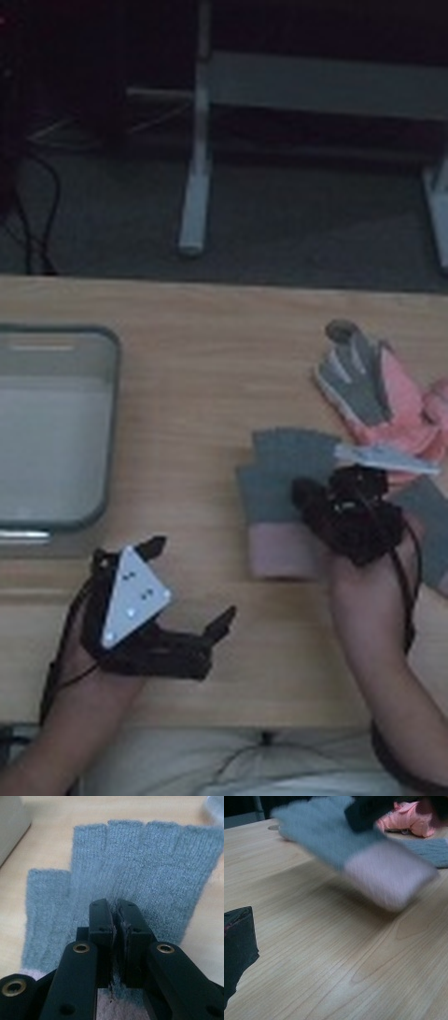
[request] i need the depth for point 19,942
Options: 128 millimeters | 201 millimeters
[reply] 201 millimeters
[request] Compute the depth of the pink cuff located at 123,1010 in camera coordinates.
Options: 49 millimeters | 178 millimeters | 341 millimeters | 93 millimeters
[reply] 93 millimeters
[request] Please identify which of point 96,848 and point 127,967 is nearest the camera.
Options: point 127,967 | point 96,848
[reply] point 127,967
